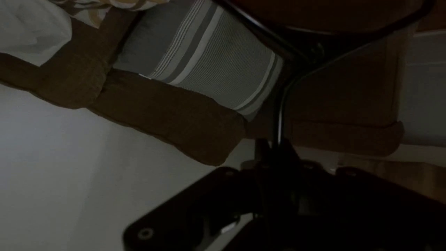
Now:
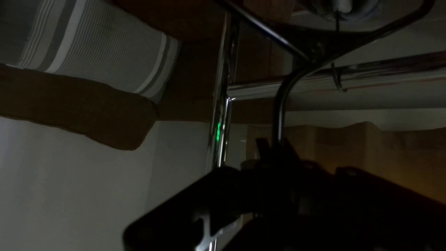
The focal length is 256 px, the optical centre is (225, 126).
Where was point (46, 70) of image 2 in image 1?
[170, 82]
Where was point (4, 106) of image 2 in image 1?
[121, 112]
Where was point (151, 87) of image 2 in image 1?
[250, 105]
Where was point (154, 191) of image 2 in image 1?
hidden
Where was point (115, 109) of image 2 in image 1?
[212, 124]
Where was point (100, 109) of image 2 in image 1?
[199, 123]
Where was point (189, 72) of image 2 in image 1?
[291, 92]
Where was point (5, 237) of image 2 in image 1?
[93, 238]
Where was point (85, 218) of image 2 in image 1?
hidden
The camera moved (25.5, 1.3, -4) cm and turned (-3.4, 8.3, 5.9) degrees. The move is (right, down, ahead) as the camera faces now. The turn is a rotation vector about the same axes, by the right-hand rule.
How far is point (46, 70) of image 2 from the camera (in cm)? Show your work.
Match in image 1: (170, 82)
Lens distortion: small
Corrected for the turn = (170, 82) rotated by (3.4, -8.3, -5.9) degrees = (123, 72)
Disparity in x = 123 − 46 = 77 px
Pixels from centre = 123 − 225 = -102 px
Depth = (focal length × move right − pixels from centre × move ahead) ÷ disparity = (256 × 25.5 − (-102) × (-4)) ÷ 77 = (6528 − 408) ÷ 77 = 6120 ÷ 77 = 79.5 cm
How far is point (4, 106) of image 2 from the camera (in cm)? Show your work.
Match in image 1: (121, 112)
Lens distortion: small
Corrected for the turn = (121, 112) rotated by (3.4, -8.3, -5.9) degrees = (72, 109)
Disparity in x = 72 − 4 = 68 px
Pixels from centre = 72 − 225 = -153 px
Depth = (focal length × move right − pixels from centre × move ahead) ÷ disparity = (256 × 25.5 − (-153) × (-4)) ÷ 68 = (6528 − 612) ÷ 68 = 5916 ÷ 68 = 87.0 cm
